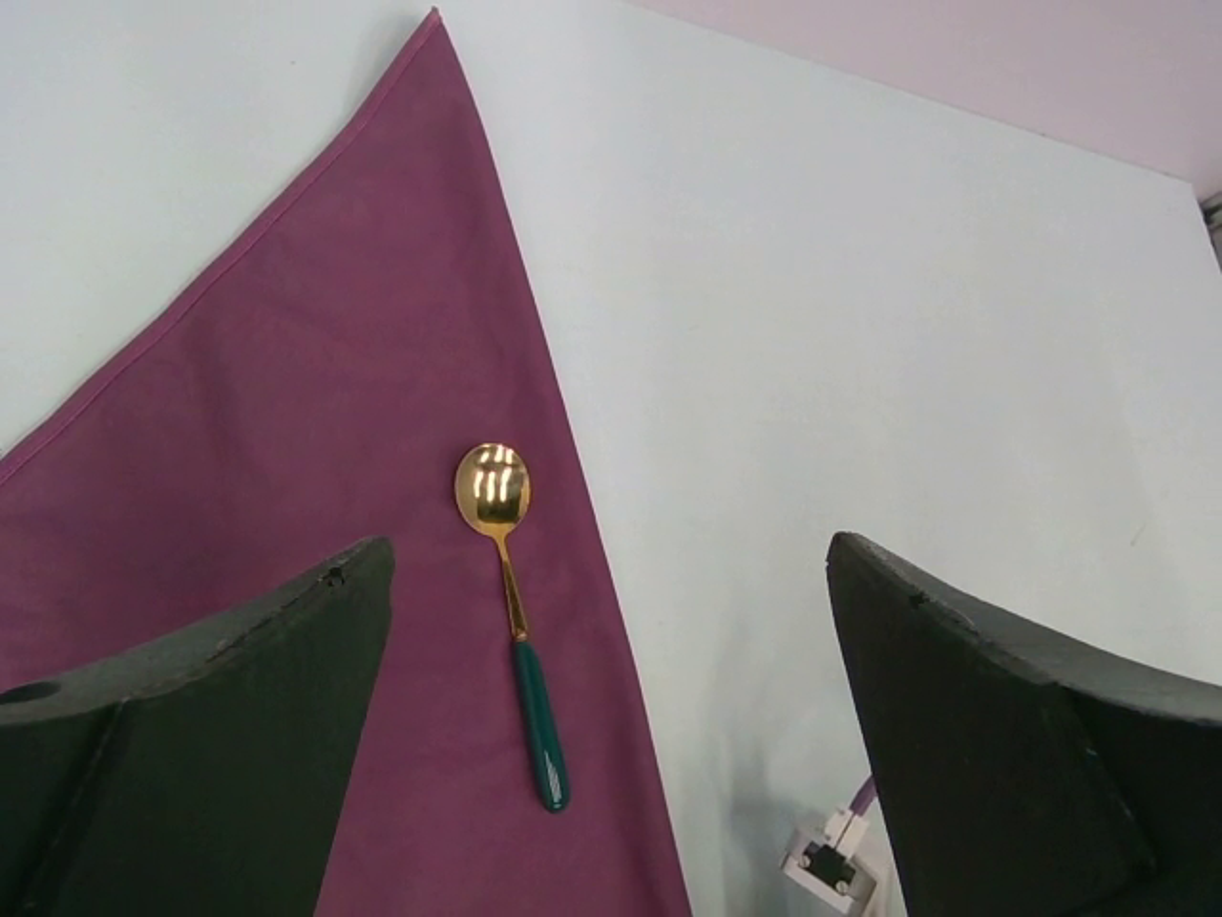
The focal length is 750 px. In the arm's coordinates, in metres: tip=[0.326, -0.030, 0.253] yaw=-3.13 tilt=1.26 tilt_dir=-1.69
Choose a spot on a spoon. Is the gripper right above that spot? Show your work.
Spoon: pixel (489, 478)
Going straight down, the gripper lands at: (434, 663)
Gap right in the picture ≈ 0.019 m
Gap up in the picture ≈ 0.090 m
Picture right, in the arm's axes = (cos(yaw), sin(yaw)) = (cos(-3.13), sin(-3.13)) = (-1.000, -0.012)
Picture up, in the arm's axes = (-sin(yaw), cos(yaw)) = (0.012, -1.000)
Move = gap right × picture right + gap up × picture up = 0.019 × (-1.000, -0.012) + 0.090 × (0.012, -1.000) = (-0.018, -0.090) m
Goal = tip + move = (0.326, -0.030) + (-0.018, -0.090) = (0.308, -0.120) m
Distance to move = √((-0.018)² + (-0.090)²) = 0.092 m
Lined up (within 0.02 m)? 0.092 ≥ 0.02, so no
